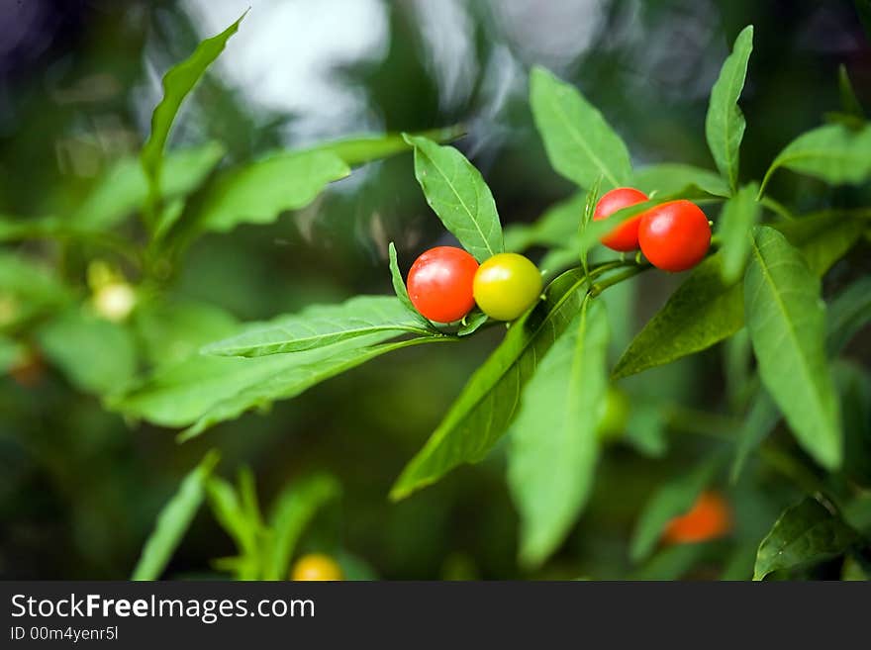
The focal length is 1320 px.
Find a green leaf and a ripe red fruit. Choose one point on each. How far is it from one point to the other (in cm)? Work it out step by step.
Green leaf: at (241, 383), depth ≈ 28.8 cm
Ripe red fruit: at (442, 283), depth ≈ 23.8 cm
Offset in the image plane ≈ 4.8 cm
Depth offset = 28.8 - 23.8 = 5.0 cm
Total distance = √(offset in the image plane² + depth offset²) = √(4.8² + 5.0²) = 6.9 cm
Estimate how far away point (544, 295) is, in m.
0.242
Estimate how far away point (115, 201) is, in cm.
38.5
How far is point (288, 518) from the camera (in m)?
0.360
